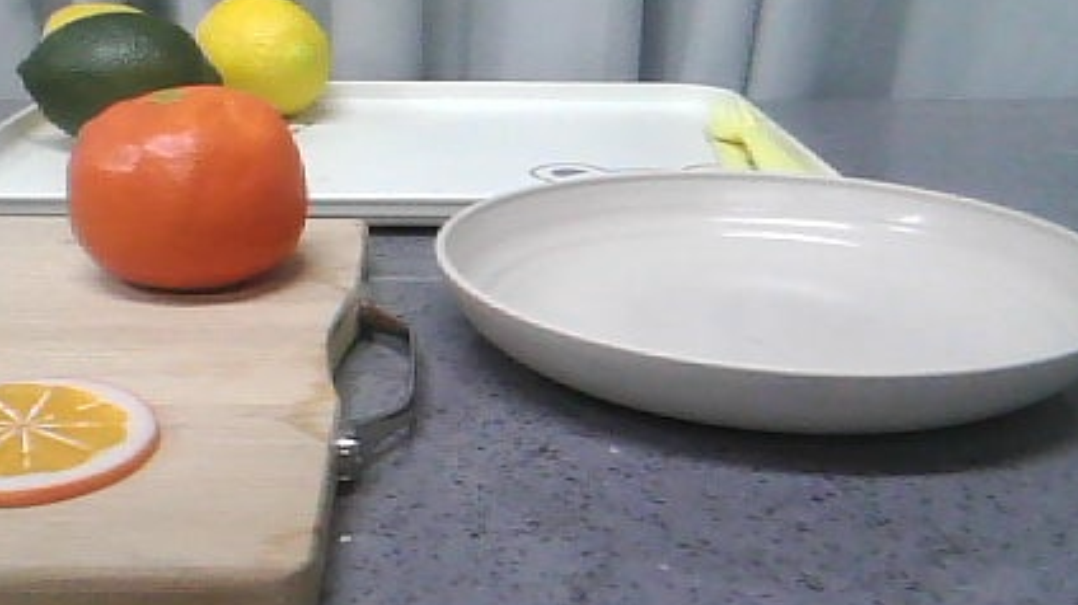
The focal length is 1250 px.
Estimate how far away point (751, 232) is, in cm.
45.4
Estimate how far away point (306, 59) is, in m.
0.652
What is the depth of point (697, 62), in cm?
75.1
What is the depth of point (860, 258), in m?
0.436
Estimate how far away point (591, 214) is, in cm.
45.3
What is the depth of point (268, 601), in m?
0.231
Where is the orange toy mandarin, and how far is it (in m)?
(176, 186), 0.343 m
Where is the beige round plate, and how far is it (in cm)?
(941, 296), 40.6 cm
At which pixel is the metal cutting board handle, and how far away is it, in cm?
(359, 319), 37.8 cm
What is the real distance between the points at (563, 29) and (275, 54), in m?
0.194
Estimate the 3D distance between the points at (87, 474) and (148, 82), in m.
0.366
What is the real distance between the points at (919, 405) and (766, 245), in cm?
17.0
